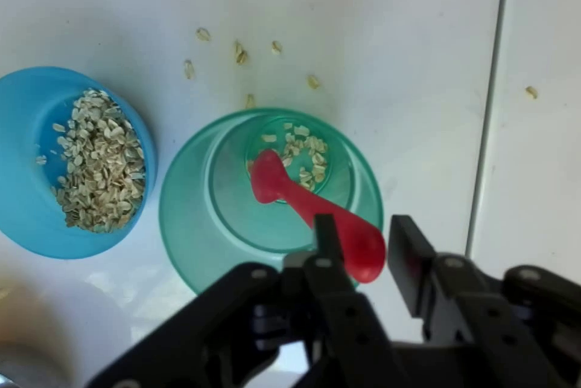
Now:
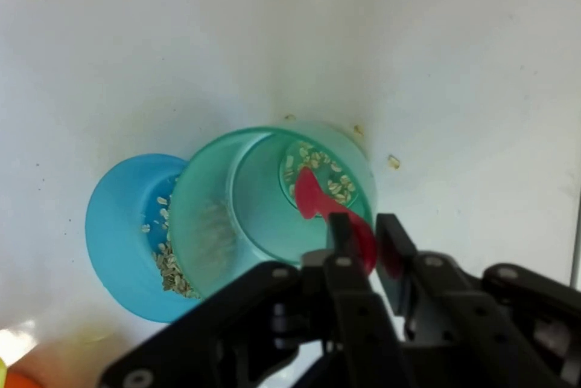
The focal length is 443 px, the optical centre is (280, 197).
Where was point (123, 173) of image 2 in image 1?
[8, 91]
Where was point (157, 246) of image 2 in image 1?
[56, 179]
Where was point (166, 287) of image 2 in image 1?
[69, 223]
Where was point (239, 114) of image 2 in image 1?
[145, 27]
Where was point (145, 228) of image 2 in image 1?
[41, 159]
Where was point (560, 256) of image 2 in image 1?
[466, 173]
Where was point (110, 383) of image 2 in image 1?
on the gripper
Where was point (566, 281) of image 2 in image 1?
[471, 196]
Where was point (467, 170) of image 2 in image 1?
[384, 89]
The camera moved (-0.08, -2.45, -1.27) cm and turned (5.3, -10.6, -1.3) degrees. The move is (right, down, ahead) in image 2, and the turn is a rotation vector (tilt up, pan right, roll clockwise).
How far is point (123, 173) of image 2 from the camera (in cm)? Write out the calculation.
In image 1: (8, 91)
Lens distortion: small
With the camera's turn undone = (8, 91) rotated by (-5.3, 10.6, 1.3) degrees = (116, 136)
Disparity in y = 136 − 173 = -37 px
Pixels from centre = 136 − 197 = -61 px
Depth = (focal length × move down − pixels from centre × move ahead) ÷ disparity = (443 × (-2.45) − (-61) × (-1.27)) ÷ (-37) = (-1085.35 − 77.47) ÷ (-37) = -1162.82 ÷ (-37) = 31.4 cm
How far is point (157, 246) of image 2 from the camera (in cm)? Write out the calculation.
In image 1: (56, 179)
Lens distortion: small
With the camera's turn undone = (56, 179) rotated by (-5.3, 10.6, 1.3) degrees = (151, 216)
Disparity in y = 216 − 246 = -30 px
Pixels from centre = 216 − 197 = 19 px
Depth = (focal length × move down − pixels from centre × move ahead) ÷ disparity = (443 × (-2.45) − 19 × (-1.27)) ÷ (-30) = (-1085.35 − (-24.13)) ÷ (-30) = -1061.22 ÷ (-30) = 35.4 cm
